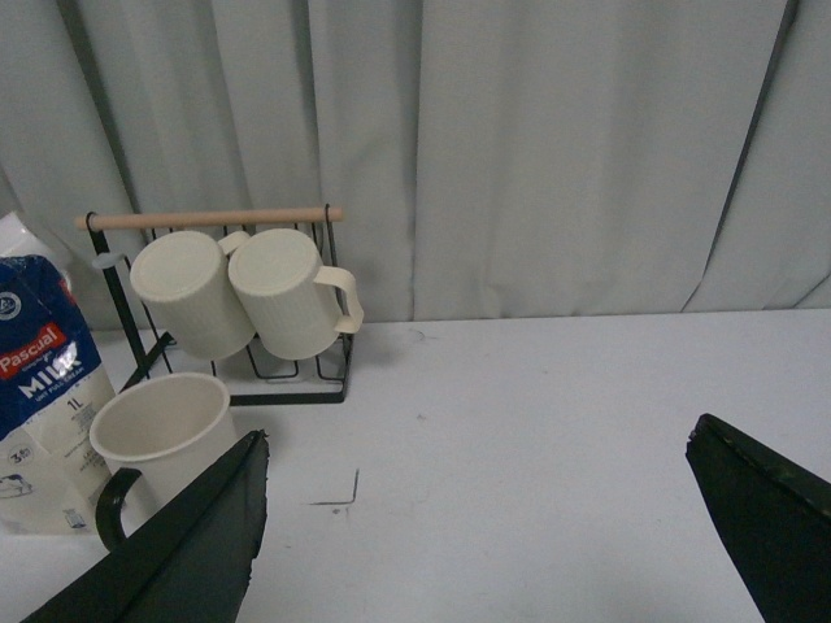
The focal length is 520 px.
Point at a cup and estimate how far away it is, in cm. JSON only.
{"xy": [179, 271], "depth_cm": 41.7}
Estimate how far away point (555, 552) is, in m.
0.367
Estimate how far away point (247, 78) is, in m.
0.453
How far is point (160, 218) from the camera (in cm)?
47.4
